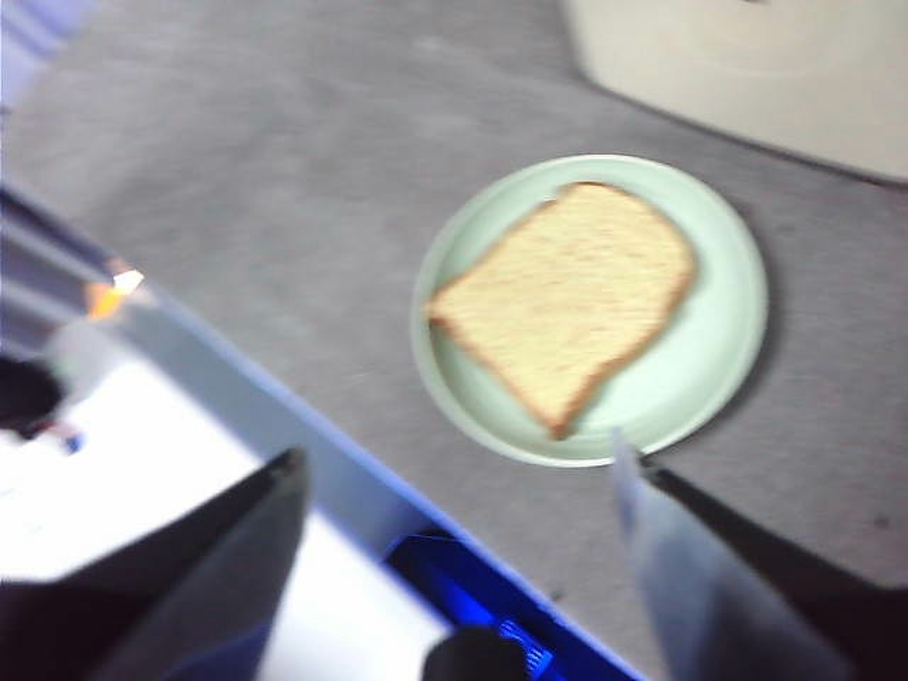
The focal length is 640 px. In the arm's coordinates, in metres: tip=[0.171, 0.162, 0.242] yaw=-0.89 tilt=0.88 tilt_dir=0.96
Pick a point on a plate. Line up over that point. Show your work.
Plate: pixel (673, 389)
Spot straight below the gripper: (597, 581)
Gap right in the image ≈ 0.050 m
Gap up in the image ≈ 0.097 m
Image right, in the arm's axes = (cos(yaw), sin(yaw)) = (cos(-0.89), sin(-0.89)) = (0.629, -0.777)
Image up, in the arm's axes = (-sin(yaw), cos(yaw)) = (0.777, 0.629)
Move = gap right × image right + gap up × image up = 0.050 × (0.629, -0.777) + 0.097 × (0.777, 0.629) = (0.107, 0.022) m
Target = tip + move = (0.171, 0.162) + (0.107, 0.022) = (0.278, 0.184) m
Distance to move = √(0.107² + 0.022²) = 0.109 m
Lined up to begin with (within 0.02 m)? 0.109 ≥ 0.02, so no
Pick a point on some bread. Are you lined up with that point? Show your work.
Bread: pixel (578, 287)
Spot straight below the gripper: (597, 581)
Gap right in the image ≈ 0.005 m, after correcting for the viewing angle (in raw pixels, the point is left of the landing spot)
Gap up in the image ≈ 0.159 m
Image right, in the arm's axes = (cos(yaw), sin(yaw)) = (cos(-0.89), sin(-0.89)) = (0.629, -0.777)
Image up, in the arm's axes = (-sin(yaw), cos(yaw)) = (0.777, 0.629)
Move = gap right × image right + gap up × image up = 0.005 × (0.629, -0.777) + 0.159 × (0.777, 0.629) = (0.127, 0.096) m
Target = tip + move = (0.171, 0.162) + (0.127, 0.096) = (0.298, 0.258) m
Distance to move = √(0.127² + 0.096²) = 0.159 m
Lined up (within 0.02 m)? 0.159 ≥ 0.02, so no
